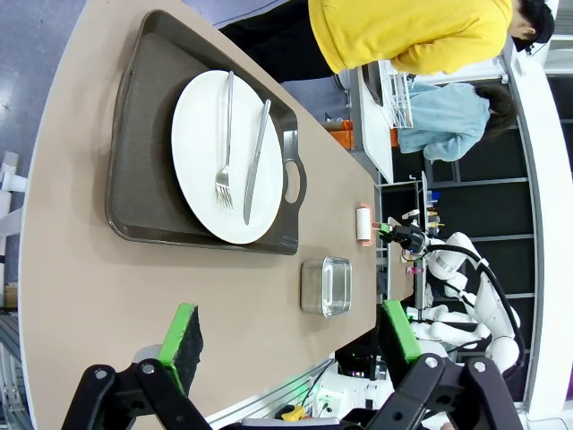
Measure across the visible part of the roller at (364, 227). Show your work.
True span ≈ 14.4 cm
Edge pixels: (363, 203), (365, 245)
Span in the image = √((365 − 363)² + (245 − 203)²) = 42 px
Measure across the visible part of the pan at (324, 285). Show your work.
True span ≈ 12.2 cm
Edge pixels: (325, 257), (325, 317)
Span in the image = 317 − 257 = 60 px
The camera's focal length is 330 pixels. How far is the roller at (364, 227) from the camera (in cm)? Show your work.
Distance = focal length × true span / span in the image = 330 × 14.4 / 42 = 113.1 cm
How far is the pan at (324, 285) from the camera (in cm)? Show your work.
Distance = focal length × true span / span in the image = 330 × 12.2 / 60 = 67.1 cm
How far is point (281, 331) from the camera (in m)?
0.586
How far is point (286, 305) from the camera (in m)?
0.606
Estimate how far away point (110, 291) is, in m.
0.296
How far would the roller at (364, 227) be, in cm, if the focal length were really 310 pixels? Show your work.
Distance = focal length × true span / span in the image = 310 × 14.4 / 42 = 106.3 cm
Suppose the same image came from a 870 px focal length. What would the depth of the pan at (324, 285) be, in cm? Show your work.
Distance = focal length × true span / span in the image = 870 × 12.2 / 60 = 176.9 cm
